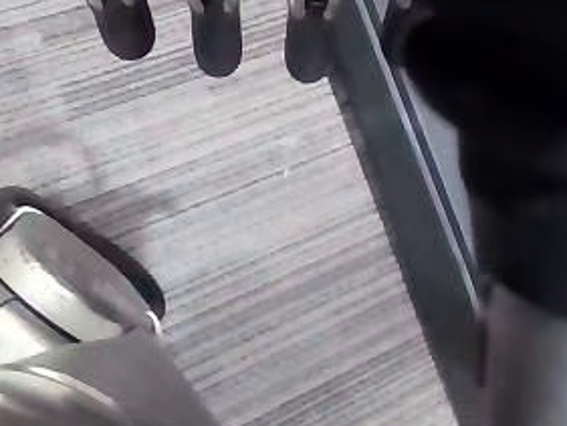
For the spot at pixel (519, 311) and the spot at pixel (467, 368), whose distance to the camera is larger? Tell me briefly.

The spot at pixel (467, 368), I'd say.

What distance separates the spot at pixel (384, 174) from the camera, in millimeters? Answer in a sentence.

The camera is 607 millimeters from the spot at pixel (384, 174).

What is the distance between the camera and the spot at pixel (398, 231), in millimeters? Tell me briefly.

622 millimeters from the camera.

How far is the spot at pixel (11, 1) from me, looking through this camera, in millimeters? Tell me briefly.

Estimated at 555 millimeters.

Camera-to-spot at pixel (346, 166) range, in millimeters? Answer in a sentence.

The camera is 633 millimeters from the spot at pixel (346, 166).

